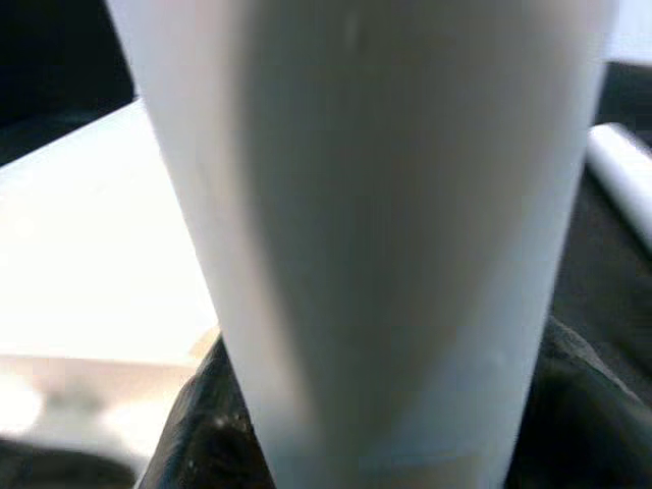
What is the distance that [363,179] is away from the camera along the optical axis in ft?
0.166

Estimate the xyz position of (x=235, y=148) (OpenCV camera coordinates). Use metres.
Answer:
(-0.012, -0.012, 0.053)

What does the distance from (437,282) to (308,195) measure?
0.84 inches

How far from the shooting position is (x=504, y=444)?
0.062 metres

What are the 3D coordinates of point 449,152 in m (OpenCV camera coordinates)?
(0.015, -0.011, 0.051)

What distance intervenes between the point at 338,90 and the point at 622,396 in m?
0.058

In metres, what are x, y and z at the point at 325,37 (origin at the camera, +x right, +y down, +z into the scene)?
(0.000, -0.022, 0.045)

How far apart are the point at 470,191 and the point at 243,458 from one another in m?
0.049

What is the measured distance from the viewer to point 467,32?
1.82 inches

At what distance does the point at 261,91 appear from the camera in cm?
4.9

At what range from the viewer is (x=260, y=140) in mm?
51

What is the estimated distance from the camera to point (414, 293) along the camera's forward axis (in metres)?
0.056

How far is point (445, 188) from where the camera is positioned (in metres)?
0.052

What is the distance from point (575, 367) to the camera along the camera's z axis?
61 mm

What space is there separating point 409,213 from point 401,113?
0.040ft

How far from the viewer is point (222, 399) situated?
6.1 cm
